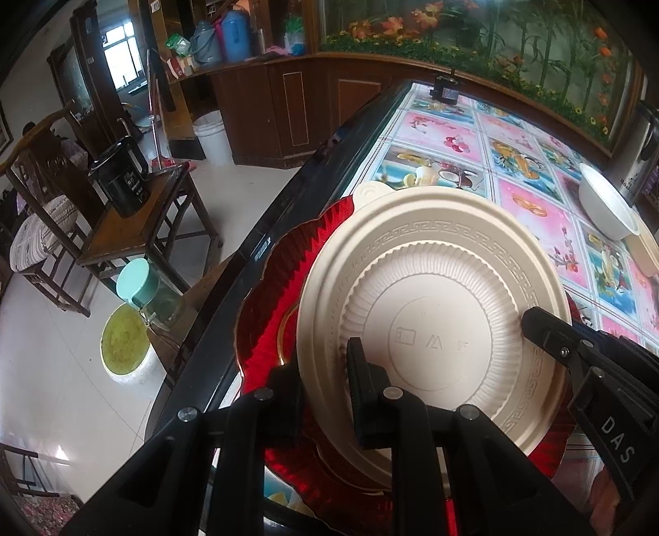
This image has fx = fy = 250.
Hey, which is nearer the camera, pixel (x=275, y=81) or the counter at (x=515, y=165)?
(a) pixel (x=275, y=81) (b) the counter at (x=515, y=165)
b

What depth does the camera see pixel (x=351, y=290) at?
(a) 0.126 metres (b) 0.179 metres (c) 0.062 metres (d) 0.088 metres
a

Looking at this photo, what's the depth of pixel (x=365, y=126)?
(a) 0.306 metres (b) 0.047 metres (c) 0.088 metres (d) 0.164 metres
a

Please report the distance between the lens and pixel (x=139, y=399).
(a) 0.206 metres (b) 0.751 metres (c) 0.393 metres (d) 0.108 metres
b

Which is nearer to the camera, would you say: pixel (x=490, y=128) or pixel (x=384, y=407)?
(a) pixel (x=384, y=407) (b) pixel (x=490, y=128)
a

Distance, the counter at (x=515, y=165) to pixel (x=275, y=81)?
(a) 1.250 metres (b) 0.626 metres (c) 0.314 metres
a

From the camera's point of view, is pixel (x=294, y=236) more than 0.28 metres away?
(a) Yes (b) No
b

